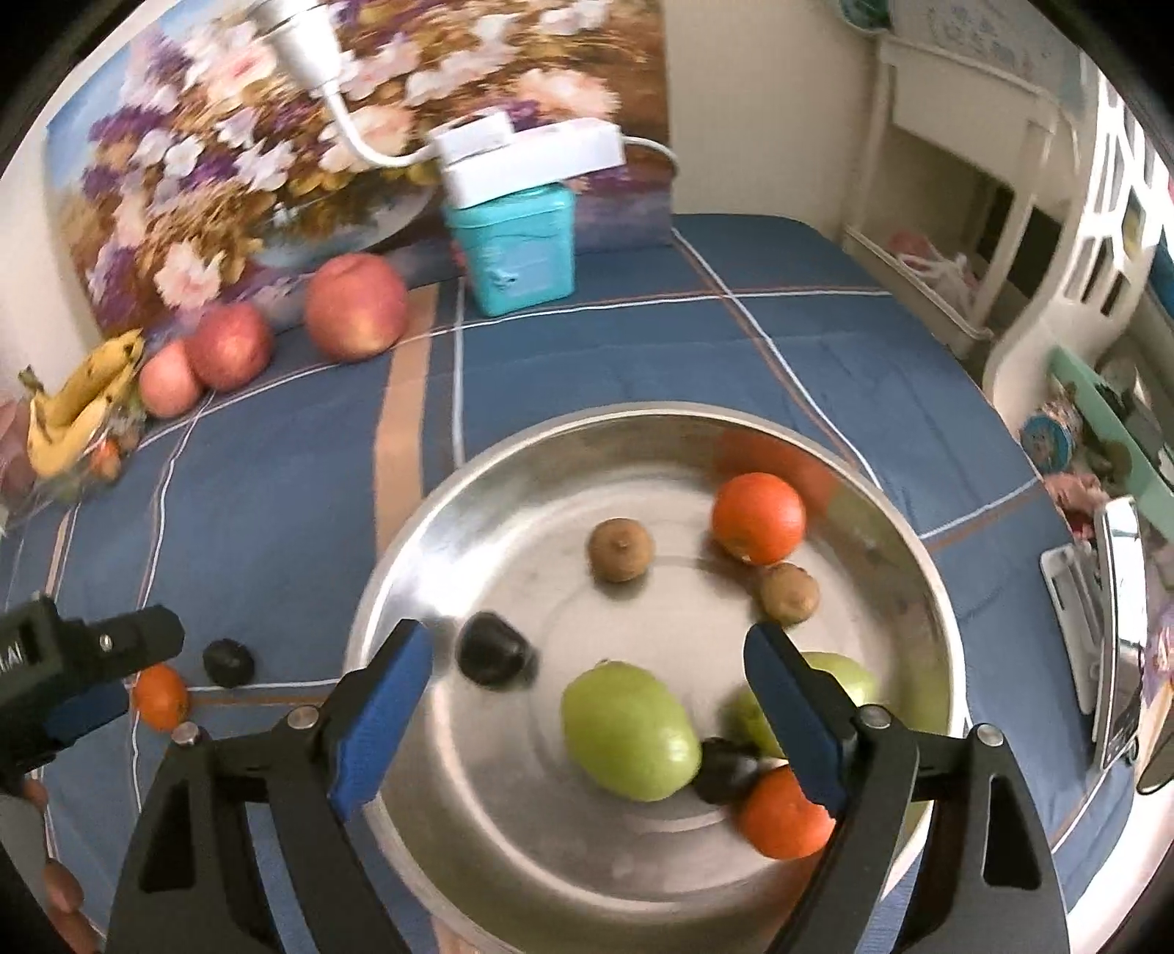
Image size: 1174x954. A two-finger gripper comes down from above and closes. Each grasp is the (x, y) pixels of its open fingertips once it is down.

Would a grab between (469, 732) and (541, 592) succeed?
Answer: Yes

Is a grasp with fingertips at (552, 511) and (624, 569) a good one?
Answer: No

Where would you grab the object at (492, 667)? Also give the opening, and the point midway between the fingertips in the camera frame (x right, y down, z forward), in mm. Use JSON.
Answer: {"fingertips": [[485, 727], [500, 582]], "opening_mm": 58, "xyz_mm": [-35, 56, 162]}

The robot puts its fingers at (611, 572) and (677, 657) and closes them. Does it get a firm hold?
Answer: No

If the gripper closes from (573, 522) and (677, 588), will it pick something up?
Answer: Yes

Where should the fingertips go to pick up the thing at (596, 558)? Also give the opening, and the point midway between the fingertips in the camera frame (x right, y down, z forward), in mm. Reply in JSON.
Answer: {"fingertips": [[561, 554], [677, 562]], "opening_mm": 47, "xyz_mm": [13, 22, 181]}

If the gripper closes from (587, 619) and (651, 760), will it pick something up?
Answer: No

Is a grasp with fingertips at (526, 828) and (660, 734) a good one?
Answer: No

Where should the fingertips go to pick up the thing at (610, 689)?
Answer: [[560, 787], [685, 680]]

